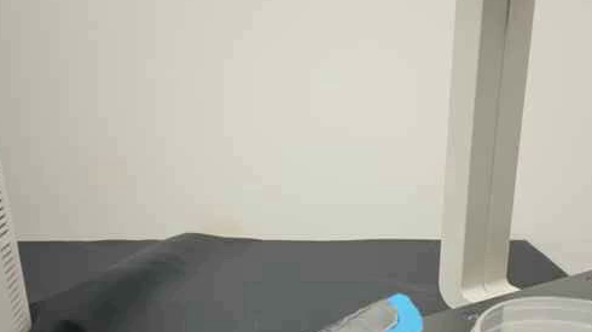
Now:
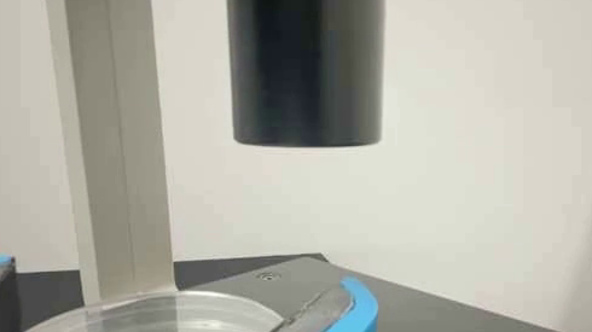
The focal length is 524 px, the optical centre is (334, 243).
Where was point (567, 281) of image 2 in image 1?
out of view
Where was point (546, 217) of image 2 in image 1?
out of view
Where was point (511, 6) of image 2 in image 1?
out of view
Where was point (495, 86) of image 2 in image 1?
out of view
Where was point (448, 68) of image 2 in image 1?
out of view
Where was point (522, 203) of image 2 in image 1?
out of view
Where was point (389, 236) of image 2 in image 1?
out of view
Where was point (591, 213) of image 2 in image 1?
out of view
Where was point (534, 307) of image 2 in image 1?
out of view
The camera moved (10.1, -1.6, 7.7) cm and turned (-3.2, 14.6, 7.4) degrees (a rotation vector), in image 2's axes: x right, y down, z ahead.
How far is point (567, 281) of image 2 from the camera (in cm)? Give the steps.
Same point in image 1: out of view, so can't triangulate
Estimated depth ≈ 52.7 cm
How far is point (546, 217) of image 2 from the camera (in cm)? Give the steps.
Same point in image 1: out of view, so can't triangulate
Estimated depth ≈ 52.6 cm
